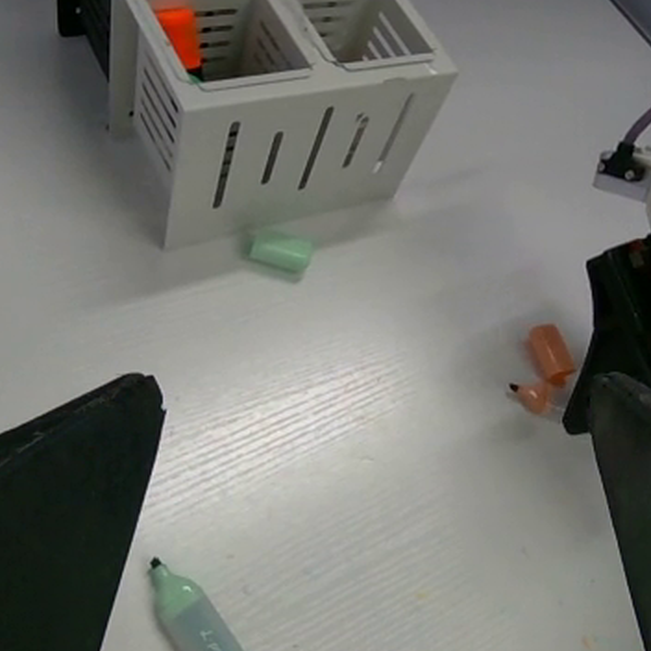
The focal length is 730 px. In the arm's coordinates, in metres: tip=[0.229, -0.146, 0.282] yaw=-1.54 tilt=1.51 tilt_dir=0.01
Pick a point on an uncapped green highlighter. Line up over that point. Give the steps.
Uncapped green highlighter: at (215, 650)
Where the gripper would land: (218, 636)
Gap right in the image ≈ -0.001 m
Gap up in the image ≈ -0.006 m
Image right, in the arm's axes = (cos(yaw), sin(yaw)) = (cos(-1.54), sin(-1.54)) = (0.031, -1.000)
Image up, in the arm's axes = (-sin(yaw), cos(yaw)) = (1.000, 0.031)
Move = gap right · image right + gap up · image up = -0.001 · (0.031, -1.000) + (-0.006) · (1.000, 0.031) = (-0.006, 0.001) m
Goal = tip + move = (0.229, -0.146) + (-0.006, 0.001) = (0.223, -0.145) m
Distance to move = √((-0.006)² + 0.001²) = 0.006 m
Lined up to begin with (within 0.02 m)? 0.006 < 0.02, so yes
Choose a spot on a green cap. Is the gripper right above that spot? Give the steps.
Green cap: at (282, 250)
Where the gripper would land: (218, 636)
Gap right in the image ≈ 0.008 m
Gap up in the image ≈ 0.239 m
Image right, in the arm's axes = (cos(yaw), sin(yaw)) = (cos(-1.54), sin(-1.54)) = (0.031, -1.000)
Image up, in the arm's axes = (-sin(yaw), cos(yaw)) = (1.000, 0.031)
Move = gap right · image right + gap up · image up = 0.008 · (0.031, -1.000) + 0.239 · (1.000, 0.031) = (0.239, -0.001) m
Goal = tip + move = (0.229, -0.146) + (0.239, -0.001) = (0.468, -0.147) m
Distance to move = √(0.239² + (-0.001)²) = 0.239 m
Lined up (within 0.02 m)? 0.239 ≥ 0.02, so no
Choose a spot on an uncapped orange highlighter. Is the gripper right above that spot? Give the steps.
Uncapped orange highlighter: at (531, 398)
Where the gripper would land: (218, 636)
Gap right in the image ≈ 0.192 m
Gap up in the image ≈ 0.164 m
Image right, in the arm's axes = (cos(yaw), sin(yaw)) = (cos(-1.54), sin(-1.54)) = (0.031, -1.000)
Image up, in the arm's axes = (-sin(yaw), cos(yaw)) = (1.000, 0.031)
Move = gap right · image right + gap up · image up = 0.192 · (0.031, -1.000) + 0.164 · (1.000, 0.031) = (0.170, -0.187) m
Goal = tip + move = (0.229, -0.146) + (0.170, -0.187) = (0.399, -0.333) m
Distance to move = √(0.170² + (-0.187)²) = 0.253 m
Lined up (within 0.02 m)? 0.253 ≥ 0.02, so no
